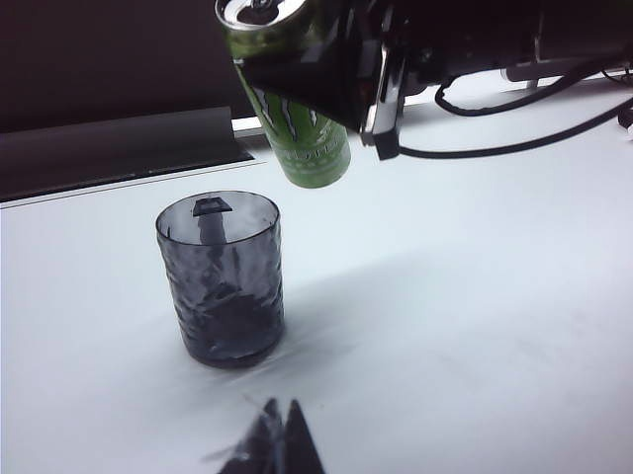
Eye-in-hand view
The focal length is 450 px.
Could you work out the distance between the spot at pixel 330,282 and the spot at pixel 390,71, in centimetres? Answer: approximately 20.5cm
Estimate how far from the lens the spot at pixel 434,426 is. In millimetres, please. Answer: approximately 264mm
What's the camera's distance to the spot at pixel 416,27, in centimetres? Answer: approximately 22.1cm
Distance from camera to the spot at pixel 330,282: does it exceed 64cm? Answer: no
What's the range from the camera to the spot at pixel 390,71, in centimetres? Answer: approximately 22.1cm
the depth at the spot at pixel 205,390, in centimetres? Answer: approximately 28.7cm
